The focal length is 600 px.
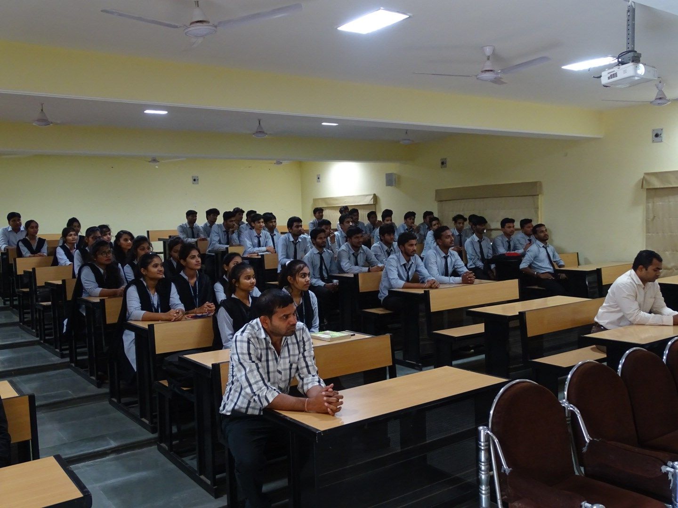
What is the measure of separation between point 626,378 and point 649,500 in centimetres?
67

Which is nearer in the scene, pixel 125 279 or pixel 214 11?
pixel 214 11

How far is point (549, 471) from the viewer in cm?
222

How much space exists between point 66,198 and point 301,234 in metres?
5.95

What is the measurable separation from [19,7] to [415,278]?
4.11 meters

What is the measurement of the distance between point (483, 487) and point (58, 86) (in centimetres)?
440

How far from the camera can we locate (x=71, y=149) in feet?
28.3

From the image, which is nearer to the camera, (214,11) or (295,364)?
(295,364)

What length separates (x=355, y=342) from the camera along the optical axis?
3426 mm

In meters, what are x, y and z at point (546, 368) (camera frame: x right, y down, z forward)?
(1.33, 0.73, 3.85)

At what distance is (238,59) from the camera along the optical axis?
17.3 feet

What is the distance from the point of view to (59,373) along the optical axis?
5398 mm

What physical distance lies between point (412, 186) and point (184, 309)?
25.7 ft

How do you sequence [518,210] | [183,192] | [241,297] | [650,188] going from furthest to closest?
1. [183,192]
2. [518,210]
3. [650,188]
4. [241,297]

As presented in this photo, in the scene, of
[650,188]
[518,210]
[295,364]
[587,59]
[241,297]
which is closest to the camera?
[295,364]

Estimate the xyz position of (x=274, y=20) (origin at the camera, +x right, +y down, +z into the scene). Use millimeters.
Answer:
(-457, -1647, 4246)

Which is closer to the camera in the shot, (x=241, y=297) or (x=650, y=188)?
(x=241, y=297)

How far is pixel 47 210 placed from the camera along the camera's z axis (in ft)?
38.0

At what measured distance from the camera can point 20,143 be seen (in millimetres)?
8352

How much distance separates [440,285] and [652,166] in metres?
4.02

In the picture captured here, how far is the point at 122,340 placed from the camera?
14.5 feet

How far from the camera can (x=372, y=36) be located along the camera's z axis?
4.71m

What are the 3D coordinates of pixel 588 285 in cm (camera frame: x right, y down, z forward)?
(319, 41, 768)
